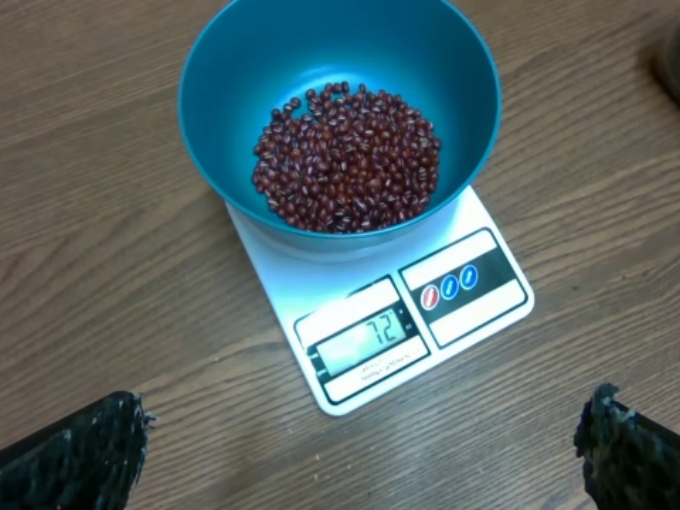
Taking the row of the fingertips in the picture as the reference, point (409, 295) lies above it.
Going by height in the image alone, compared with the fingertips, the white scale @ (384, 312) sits higher.
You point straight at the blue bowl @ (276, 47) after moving 6 centimetres to the left and 6 centimetres up.
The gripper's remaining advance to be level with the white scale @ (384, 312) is 17 centimetres.
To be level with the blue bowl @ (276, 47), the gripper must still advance 25 centimetres.
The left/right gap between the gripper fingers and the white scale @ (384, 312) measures 1 centimetre to the right.
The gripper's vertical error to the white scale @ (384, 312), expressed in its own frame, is 9 centimetres down.
